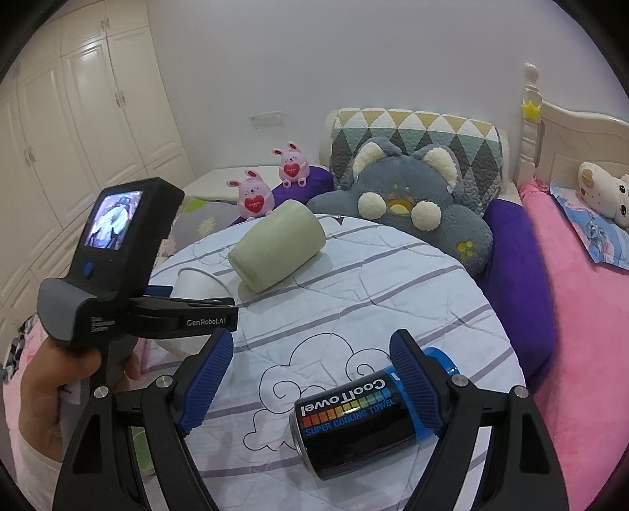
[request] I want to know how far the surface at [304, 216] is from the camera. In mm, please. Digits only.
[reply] 277
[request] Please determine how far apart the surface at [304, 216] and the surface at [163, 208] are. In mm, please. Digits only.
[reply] 174
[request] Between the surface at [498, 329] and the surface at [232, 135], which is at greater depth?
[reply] surface at [232, 135]
